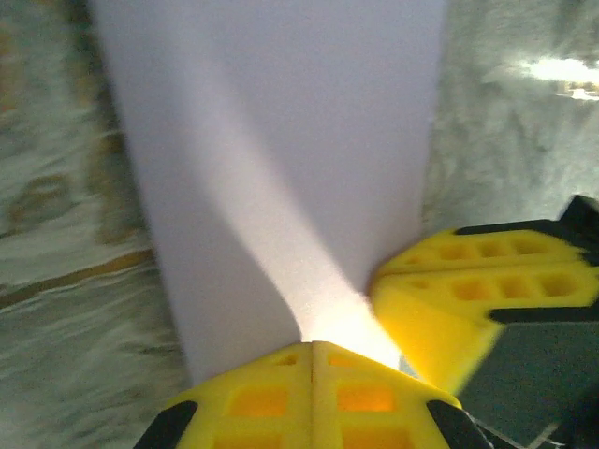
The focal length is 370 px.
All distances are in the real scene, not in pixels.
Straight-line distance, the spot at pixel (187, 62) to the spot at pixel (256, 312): 5.9cm.
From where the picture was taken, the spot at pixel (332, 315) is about 11.6cm away.
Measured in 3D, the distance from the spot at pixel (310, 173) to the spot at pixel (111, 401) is 6.4cm.
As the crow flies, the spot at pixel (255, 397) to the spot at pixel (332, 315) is 4.8cm.
